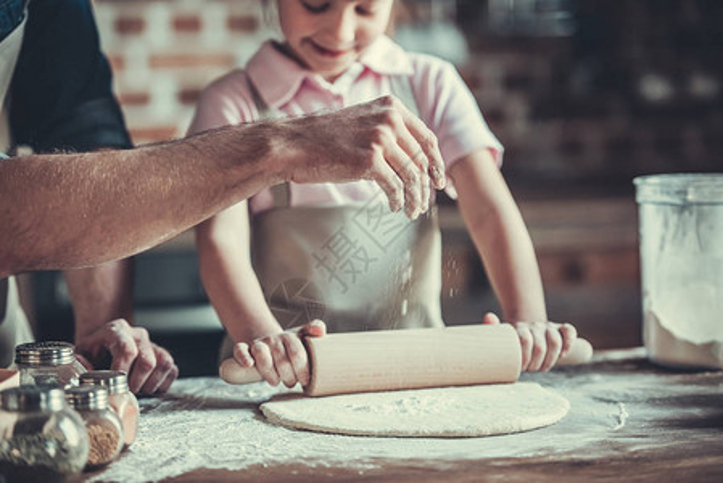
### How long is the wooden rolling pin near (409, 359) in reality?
1.3 ft

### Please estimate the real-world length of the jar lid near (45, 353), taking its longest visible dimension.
0.2 ft

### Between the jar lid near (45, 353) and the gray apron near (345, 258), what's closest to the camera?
the jar lid

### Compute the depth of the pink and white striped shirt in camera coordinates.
6.2 ft

